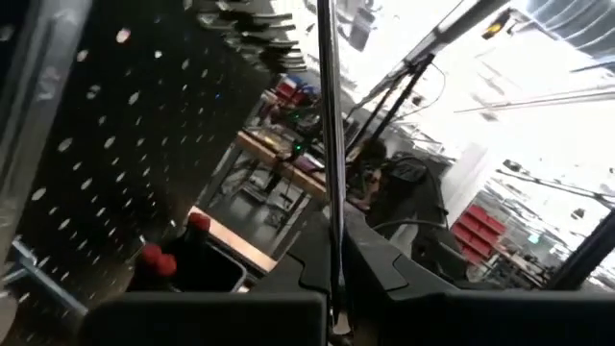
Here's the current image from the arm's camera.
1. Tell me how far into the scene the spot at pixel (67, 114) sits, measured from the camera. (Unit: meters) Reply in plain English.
In camera coordinates, the spot at pixel (67, 114) has a depth of 0.12 meters.
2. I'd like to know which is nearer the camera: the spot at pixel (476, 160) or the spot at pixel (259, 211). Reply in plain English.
Comparing the spot at pixel (476, 160) and the spot at pixel (259, 211), the smaller distance from the camera belongs to the spot at pixel (259, 211).
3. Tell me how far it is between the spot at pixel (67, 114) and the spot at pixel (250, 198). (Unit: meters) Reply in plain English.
The distance separating the spot at pixel (67, 114) and the spot at pixel (250, 198) is roughly 3.14 meters.
